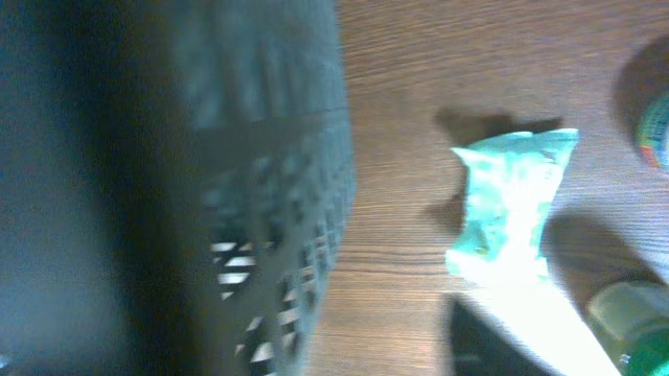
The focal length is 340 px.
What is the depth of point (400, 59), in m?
0.270
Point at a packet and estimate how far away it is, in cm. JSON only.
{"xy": [516, 161], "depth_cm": 23.1}
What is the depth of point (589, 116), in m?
0.246
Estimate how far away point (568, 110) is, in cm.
24.9
